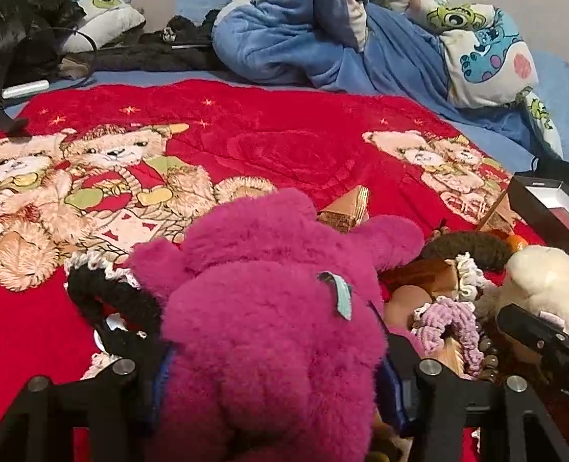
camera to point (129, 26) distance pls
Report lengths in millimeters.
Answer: 815 mm
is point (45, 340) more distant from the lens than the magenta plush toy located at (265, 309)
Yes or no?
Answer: yes
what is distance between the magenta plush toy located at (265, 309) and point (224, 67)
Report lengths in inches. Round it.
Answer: 33 in
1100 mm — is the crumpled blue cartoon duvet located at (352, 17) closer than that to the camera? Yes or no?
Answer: yes
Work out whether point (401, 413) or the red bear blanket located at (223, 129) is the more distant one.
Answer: the red bear blanket located at (223, 129)
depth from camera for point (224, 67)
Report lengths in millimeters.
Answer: 768 mm
